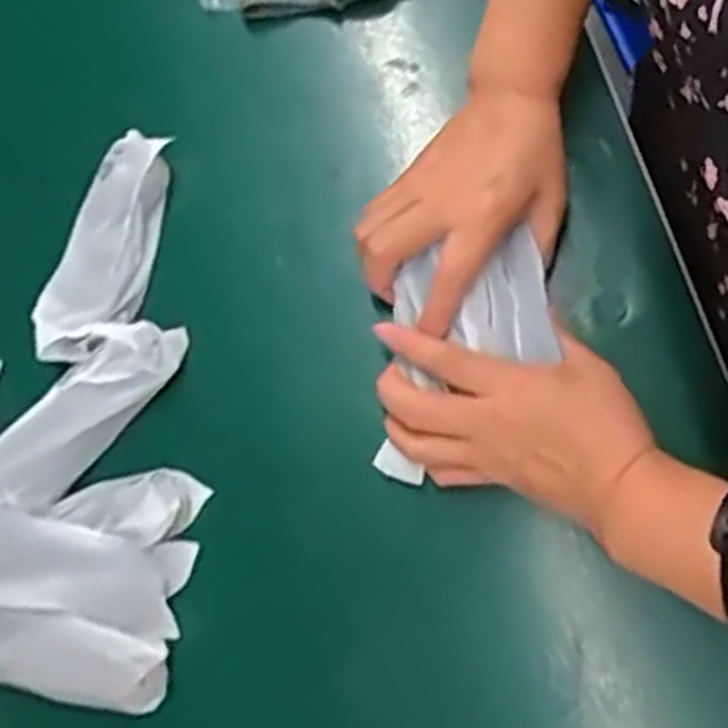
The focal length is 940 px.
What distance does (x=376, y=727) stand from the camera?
706 millimetres

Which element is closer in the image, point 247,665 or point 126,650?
point 126,650

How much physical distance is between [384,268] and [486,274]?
0.06 m

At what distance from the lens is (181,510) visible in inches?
21.10

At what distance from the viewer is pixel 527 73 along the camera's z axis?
1.581 ft

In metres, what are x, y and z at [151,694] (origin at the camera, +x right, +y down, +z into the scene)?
(-0.107, 0.167, 0.527)

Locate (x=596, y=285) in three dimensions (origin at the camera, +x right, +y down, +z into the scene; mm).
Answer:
(135, -45, 531)

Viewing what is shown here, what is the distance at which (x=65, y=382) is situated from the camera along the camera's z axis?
1.803 feet

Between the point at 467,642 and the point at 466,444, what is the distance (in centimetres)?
28.6

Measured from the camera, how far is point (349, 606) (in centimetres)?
70.7

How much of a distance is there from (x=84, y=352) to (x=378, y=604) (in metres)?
0.29

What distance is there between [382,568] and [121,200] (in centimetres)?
32.9

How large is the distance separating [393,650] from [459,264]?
0.34m

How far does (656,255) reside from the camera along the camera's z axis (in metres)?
0.53

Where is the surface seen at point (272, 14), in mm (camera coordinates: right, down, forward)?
(-58, -218, 573)

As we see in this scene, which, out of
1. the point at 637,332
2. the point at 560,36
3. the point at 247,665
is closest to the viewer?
the point at 560,36

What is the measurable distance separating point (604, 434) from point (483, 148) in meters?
0.16

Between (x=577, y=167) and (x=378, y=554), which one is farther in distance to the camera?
(x=378, y=554)

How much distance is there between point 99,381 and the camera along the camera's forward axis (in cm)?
54.4

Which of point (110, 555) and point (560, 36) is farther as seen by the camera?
point (110, 555)

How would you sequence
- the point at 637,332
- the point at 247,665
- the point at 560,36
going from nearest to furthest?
the point at 560,36 → the point at 637,332 → the point at 247,665

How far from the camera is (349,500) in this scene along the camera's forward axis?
70.0cm

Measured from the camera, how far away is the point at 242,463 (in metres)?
0.67
